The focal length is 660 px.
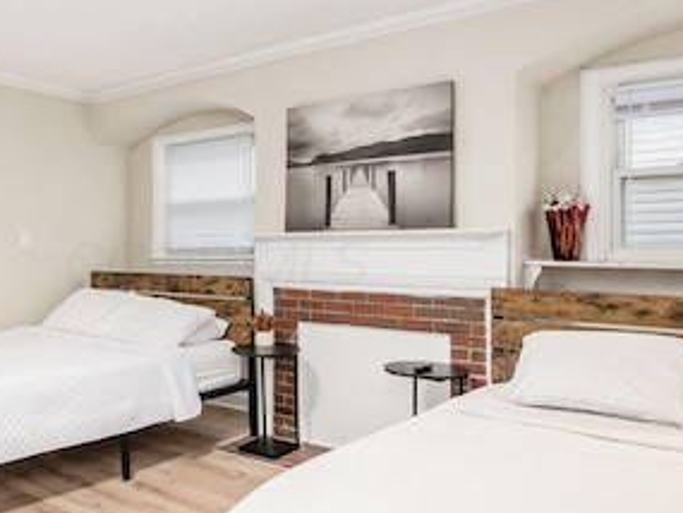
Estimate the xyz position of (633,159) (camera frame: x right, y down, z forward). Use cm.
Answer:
(135, -46, 350)

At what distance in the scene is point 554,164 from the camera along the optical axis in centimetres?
361

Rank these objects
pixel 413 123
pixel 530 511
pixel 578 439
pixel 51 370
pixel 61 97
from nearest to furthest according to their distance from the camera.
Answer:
pixel 530 511 → pixel 578 439 → pixel 51 370 → pixel 413 123 → pixel 61 97

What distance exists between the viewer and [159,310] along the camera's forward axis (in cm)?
395

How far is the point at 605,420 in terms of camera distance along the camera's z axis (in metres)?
2.45

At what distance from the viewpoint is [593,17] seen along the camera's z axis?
3.19m

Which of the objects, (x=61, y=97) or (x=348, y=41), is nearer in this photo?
(x=348, y=41)

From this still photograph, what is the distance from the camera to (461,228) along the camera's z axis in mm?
3517

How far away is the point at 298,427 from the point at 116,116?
105 inches

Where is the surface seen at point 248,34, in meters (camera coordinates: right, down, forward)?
(-0.56, -1.27, 3.76)

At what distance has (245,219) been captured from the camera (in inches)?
185

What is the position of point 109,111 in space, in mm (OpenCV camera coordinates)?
(-1802, -1116, 4839)

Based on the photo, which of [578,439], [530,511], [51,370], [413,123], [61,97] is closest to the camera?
[530,511]

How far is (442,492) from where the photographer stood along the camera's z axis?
5.44 ft

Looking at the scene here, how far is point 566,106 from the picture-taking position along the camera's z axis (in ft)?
11.8

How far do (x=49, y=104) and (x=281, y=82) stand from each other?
1889mm

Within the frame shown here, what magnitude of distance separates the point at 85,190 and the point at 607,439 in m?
4.04

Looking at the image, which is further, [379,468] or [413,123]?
[413,123]

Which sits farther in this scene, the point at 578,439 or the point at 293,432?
the point at 293,432

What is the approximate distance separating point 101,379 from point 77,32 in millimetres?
1959

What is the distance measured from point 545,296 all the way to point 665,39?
4.31 ft

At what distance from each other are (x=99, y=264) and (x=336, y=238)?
2292mm

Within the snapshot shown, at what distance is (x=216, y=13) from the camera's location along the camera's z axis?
11.1ft
